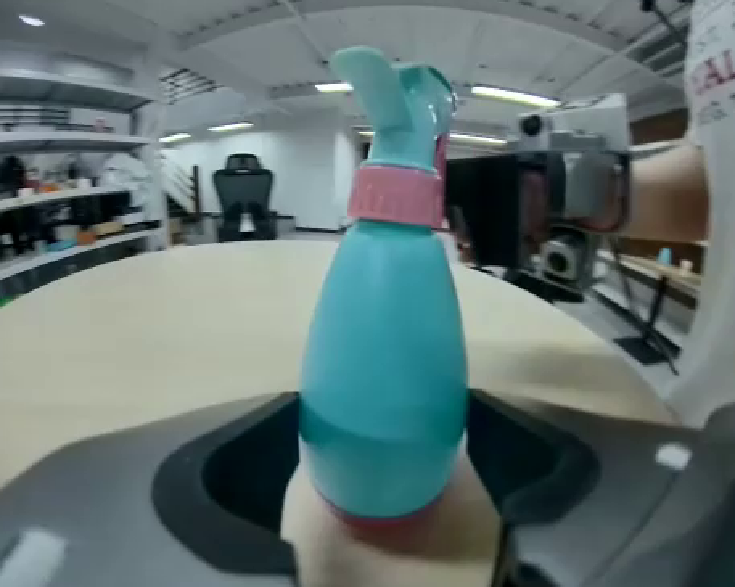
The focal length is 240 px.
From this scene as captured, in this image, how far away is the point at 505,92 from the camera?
7.335 feet

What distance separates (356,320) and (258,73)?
4.666 metres

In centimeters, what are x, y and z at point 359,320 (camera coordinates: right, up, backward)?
(-0.3, -1.1, -9.4)

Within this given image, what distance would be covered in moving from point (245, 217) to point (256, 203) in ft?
0.527

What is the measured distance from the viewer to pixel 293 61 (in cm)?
252.2

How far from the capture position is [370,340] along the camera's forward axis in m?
0.093

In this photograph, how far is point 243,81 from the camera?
110.83 inches

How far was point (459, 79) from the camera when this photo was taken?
107.93 inches

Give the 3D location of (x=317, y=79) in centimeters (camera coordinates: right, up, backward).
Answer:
(-85.8, 347.8, -309.0)

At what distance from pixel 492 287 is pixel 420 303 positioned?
41.9cm

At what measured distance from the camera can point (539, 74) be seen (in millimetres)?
2047

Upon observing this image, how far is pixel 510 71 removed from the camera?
2.196 metres

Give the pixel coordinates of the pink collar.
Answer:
(394,197)

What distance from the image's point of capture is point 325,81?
3.156m
